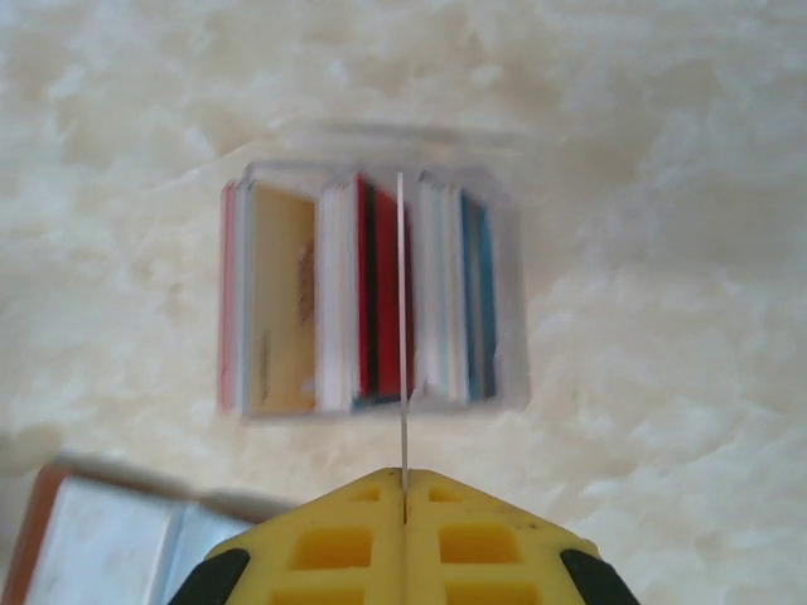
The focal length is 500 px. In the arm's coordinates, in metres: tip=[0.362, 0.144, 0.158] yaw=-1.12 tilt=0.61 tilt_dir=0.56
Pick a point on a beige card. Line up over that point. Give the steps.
Beige card: at (281, 340)
Going straight down, the gripper lands at: (428, 427)
Error right in the image ≈ -0.052 m
Error up in the image ≈ 0.037 m
Image right, in the arm's axes = (cos(yaw), sin(yaw)) = (cos(-1.12), sin(-1.12)) = (0.436, -0.900)
Image up, in the arm's axes = (-sin(yaw), cos(yaw)) = (0.900, 0.436)
Move = error right × image right + error up × image up = -0.052 × (0.436, -0.900) + 0.037 × (0.900, 0.436) = (0.011, 0.063) m
Target = tip + move = (0.362, 0.144) + (0.011, 0.063) = (0.373, 0.207) m
Length of the move = √(0.011² + 0.063²) = 0.064 m
Lined up before moving (within 0.02 m)? 0.064 ≥ 0.02, so no
